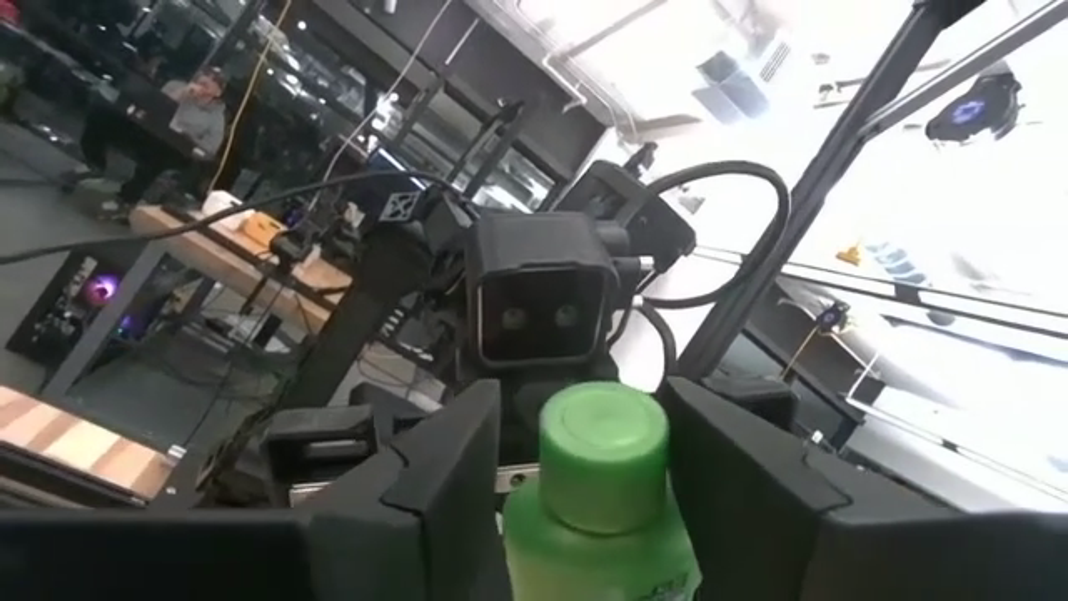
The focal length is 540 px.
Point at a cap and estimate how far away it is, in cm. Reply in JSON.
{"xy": [603, 478], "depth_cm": 8.6}
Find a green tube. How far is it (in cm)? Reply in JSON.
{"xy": [598, 548], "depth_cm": 9.1}
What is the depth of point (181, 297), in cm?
240.4
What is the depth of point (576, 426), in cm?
9.0
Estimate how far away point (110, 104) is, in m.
3.364
